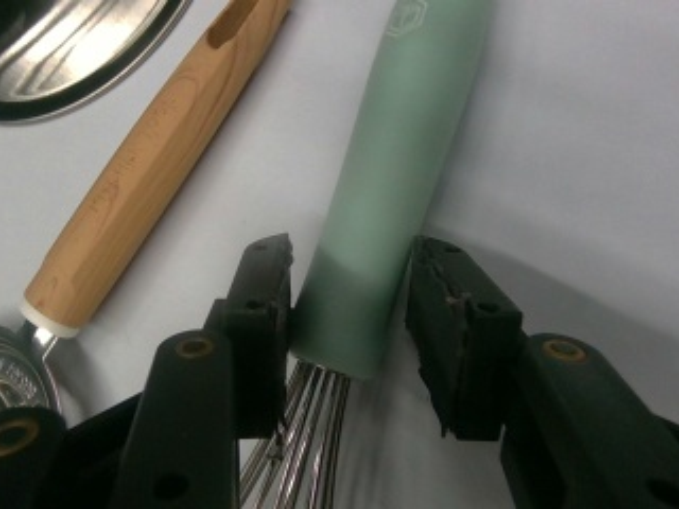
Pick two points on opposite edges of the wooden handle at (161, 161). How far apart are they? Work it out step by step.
Physical size ≈ 2.0 cm
Endpoints: (127, 138), (185, 178)
Size in the image = √((185 - 127)² + (178 - 138)²) = 70 px
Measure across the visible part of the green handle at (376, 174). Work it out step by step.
Physical size ≈ 2.0 cm
Endpoints: (345, 164), (431, 192)
Size in the image = √((431 - 345)² + (192 - 164)²) = 90 px
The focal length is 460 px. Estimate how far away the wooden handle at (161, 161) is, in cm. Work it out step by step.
Depth = focal length · physical size / size in the image = 460 · 2.0 / 70 = 13.1 cm
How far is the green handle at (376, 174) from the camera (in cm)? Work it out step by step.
Depth = focal length · physical size / size in the image = 460 · 2.0 / 90 = 10.2 cm
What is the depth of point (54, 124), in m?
0.168
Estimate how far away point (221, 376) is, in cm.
6.3
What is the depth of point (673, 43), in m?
0.110
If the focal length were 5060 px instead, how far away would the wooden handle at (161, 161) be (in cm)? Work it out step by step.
Depth = focal length · physical size / size in the image = 5060 · 2.0 / 70 = 144.6 cm
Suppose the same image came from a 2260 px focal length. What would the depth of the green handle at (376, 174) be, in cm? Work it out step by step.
Depth = focal length · physical size / size in the image = 2260 · 2.0 / 90 = 50.2 cm
